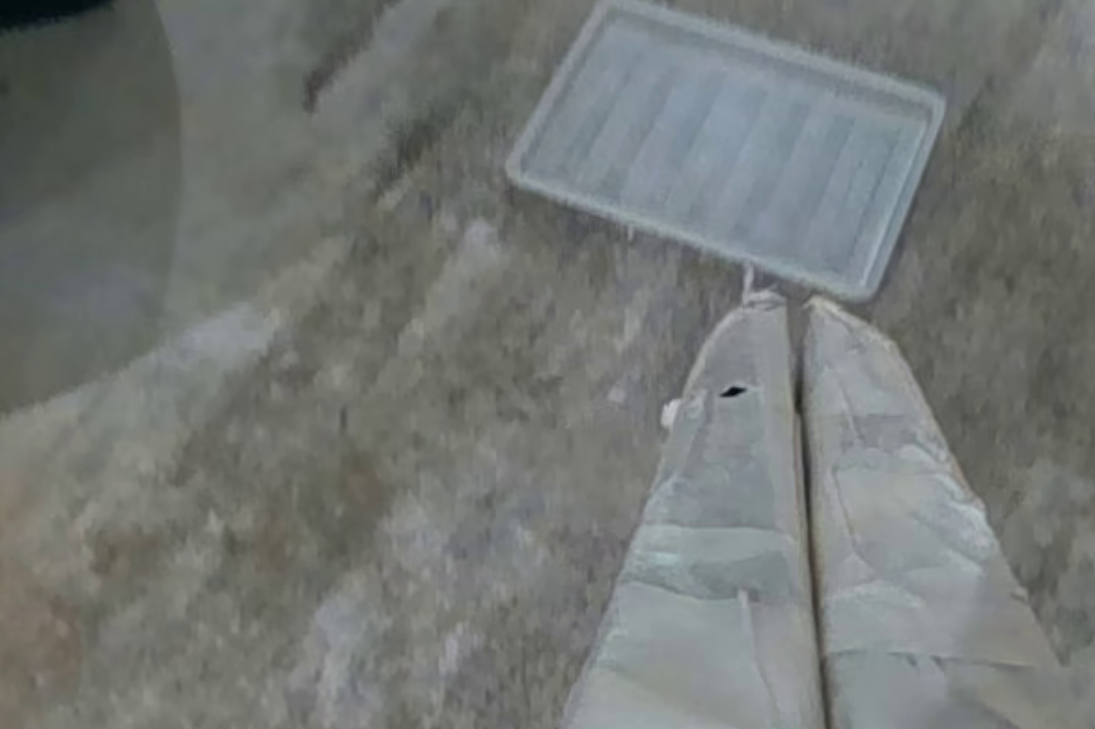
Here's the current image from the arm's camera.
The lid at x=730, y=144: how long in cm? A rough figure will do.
27cm
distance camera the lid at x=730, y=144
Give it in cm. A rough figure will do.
86cm
